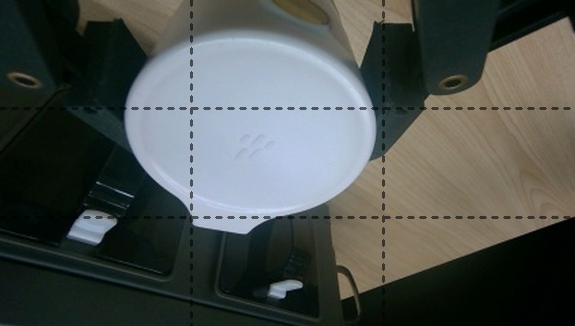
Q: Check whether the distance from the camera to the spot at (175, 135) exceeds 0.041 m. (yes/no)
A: Yes
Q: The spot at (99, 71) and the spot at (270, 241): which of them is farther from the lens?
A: spot at (270, 241)
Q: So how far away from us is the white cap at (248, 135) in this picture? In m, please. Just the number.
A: 0.074
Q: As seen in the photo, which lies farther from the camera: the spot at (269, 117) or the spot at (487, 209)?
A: spot at (487, 209)
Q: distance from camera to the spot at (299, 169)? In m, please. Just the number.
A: 0.081
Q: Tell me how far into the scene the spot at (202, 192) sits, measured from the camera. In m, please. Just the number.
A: 0.088
